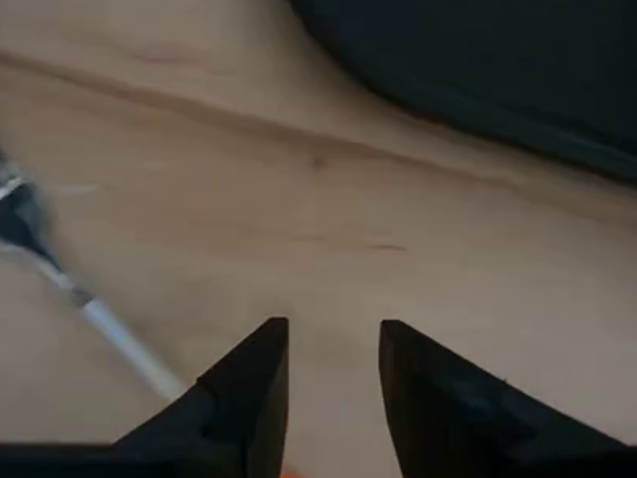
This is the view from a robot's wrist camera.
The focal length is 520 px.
The camera sees point <128, 374> at a depth of 15.8 centimetres.
Measured from the camera, point <388, 107> is 17.6 centimetres away.
From where the picture was taken, point <320, 91> is about 17.1 centimetres away.
